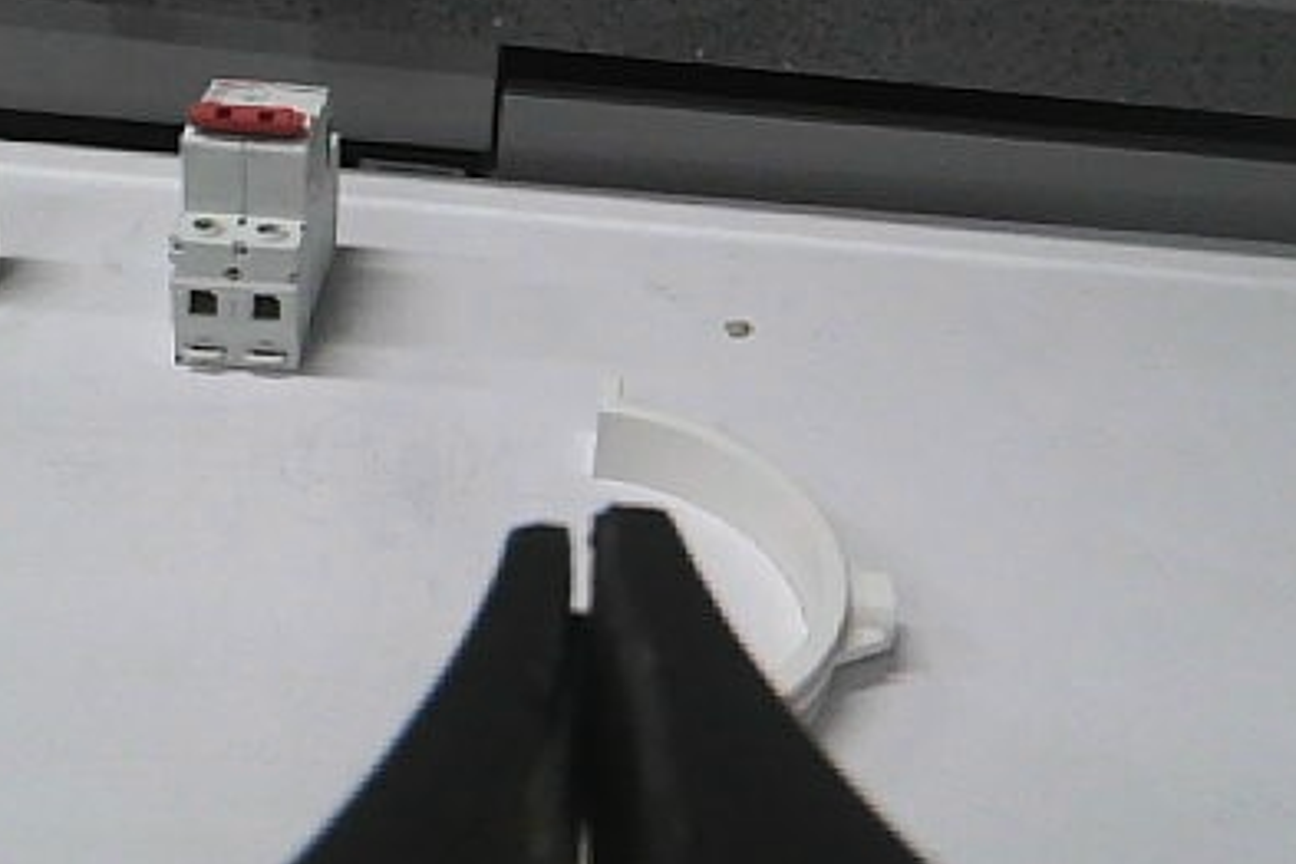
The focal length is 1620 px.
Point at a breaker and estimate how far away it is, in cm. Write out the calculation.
Location: (255, 146)
Opposite edges: (247, 366), (259, 83)
Size in the image = √((259 − 247)² + (366 − 83)²) = 283 px
True size ≈ 8.2 cm
Distance from the camera = focal length × true size / size in the image = 1620 × 8.2 / 283 = 46.9 cm
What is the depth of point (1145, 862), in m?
0.335
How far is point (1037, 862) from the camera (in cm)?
33.3
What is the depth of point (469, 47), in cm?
57.1
